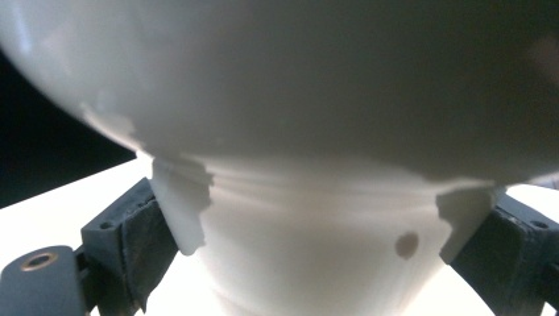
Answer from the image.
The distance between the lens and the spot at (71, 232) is 33cm.
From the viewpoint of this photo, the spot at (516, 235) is 6cm away.
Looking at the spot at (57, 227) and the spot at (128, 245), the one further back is the spot at (57, 227).
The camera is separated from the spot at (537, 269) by 6cm.
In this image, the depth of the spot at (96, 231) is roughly 6cm.
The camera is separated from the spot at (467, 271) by 8cm.
